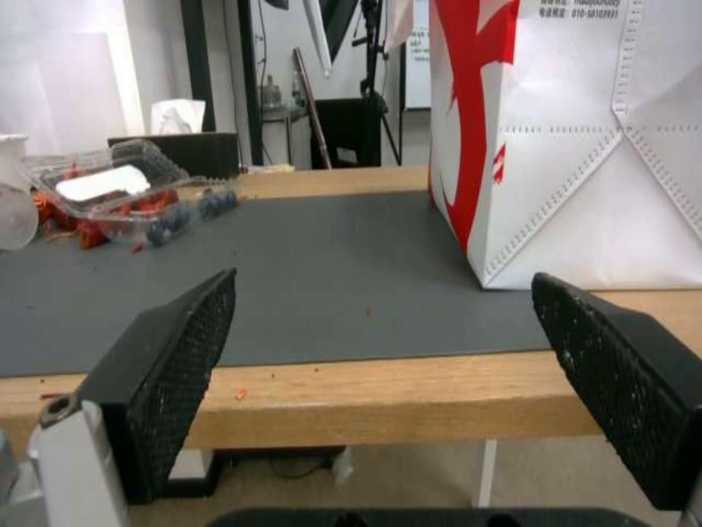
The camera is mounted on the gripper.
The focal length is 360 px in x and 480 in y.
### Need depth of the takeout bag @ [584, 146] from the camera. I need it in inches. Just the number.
10.2

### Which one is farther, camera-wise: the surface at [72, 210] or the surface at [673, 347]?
surface at [72, 210]

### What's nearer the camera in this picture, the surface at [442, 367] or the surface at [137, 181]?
surface at [442, 367]

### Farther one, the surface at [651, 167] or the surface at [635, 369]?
surface at [651, 167]

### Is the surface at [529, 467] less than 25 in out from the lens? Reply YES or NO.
NO

